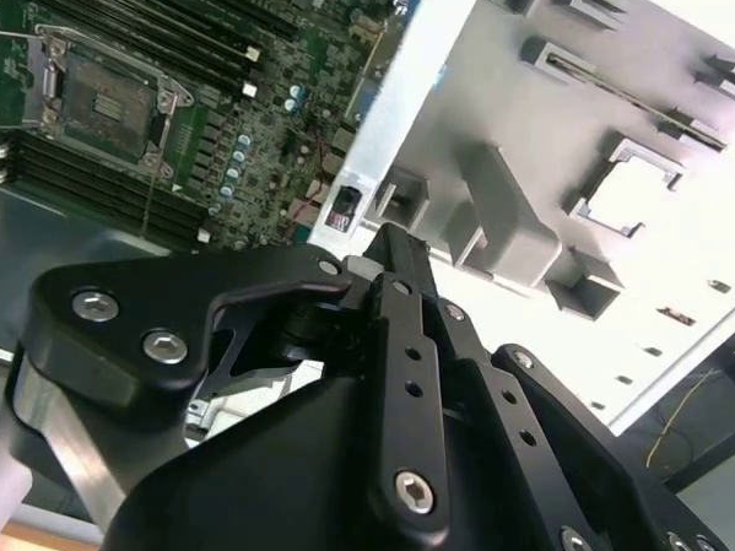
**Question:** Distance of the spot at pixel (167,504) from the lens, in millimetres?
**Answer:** Around 55 mm

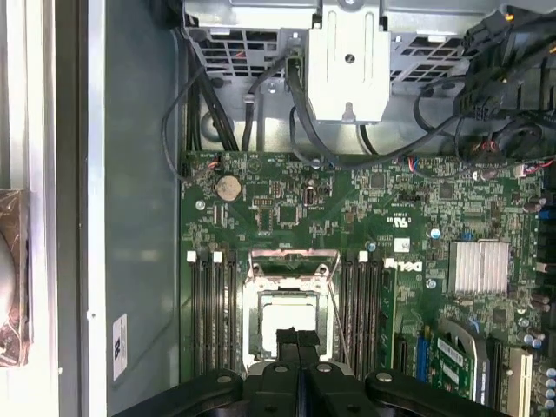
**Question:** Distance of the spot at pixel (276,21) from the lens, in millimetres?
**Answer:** Around 203 mm

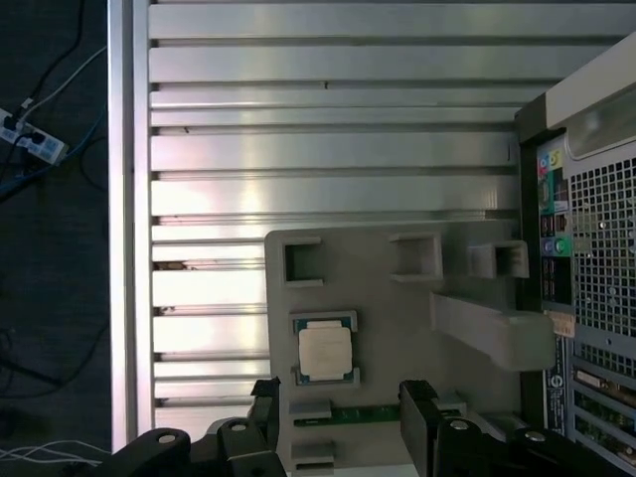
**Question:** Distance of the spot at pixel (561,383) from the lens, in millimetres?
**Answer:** Around 329 mm

